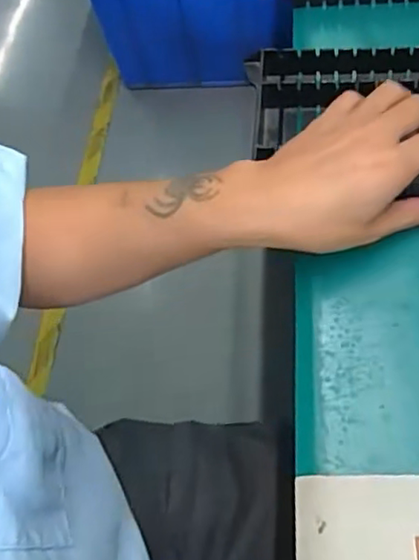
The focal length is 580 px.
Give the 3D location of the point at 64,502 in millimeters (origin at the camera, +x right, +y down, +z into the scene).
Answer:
(-85, 129, 412)

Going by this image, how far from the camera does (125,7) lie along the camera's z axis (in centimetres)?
121.3

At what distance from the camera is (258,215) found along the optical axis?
35.2 cm

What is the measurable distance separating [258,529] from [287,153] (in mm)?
331

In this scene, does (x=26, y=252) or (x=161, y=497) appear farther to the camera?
(x=161, y=497)

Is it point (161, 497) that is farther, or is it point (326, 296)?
point (161, 497)

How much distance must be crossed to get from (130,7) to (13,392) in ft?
3.540

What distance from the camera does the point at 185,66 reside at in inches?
53.33

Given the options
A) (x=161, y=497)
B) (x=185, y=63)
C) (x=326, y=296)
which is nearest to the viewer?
(x=326, y=296)

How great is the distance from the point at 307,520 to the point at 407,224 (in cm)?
18.2

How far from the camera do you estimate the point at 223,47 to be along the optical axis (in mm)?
1269

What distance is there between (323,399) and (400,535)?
3.06 inches

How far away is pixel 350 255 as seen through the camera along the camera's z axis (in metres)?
0.397

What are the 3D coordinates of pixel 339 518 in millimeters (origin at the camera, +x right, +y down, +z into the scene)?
(72, 123, 342)

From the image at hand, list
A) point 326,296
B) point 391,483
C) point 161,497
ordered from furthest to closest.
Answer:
point 161,497 → point 326,296 → point 391,483

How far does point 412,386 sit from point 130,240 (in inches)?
7.83

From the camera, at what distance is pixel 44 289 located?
43.4cm

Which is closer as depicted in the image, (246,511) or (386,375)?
(386,375)

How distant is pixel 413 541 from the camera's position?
33.1 cm

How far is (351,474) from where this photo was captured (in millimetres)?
350

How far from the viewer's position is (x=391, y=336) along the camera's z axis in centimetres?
37.4

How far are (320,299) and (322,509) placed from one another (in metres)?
0.117

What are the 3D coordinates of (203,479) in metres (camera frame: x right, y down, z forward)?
(0.000, 0.160, 0.549)
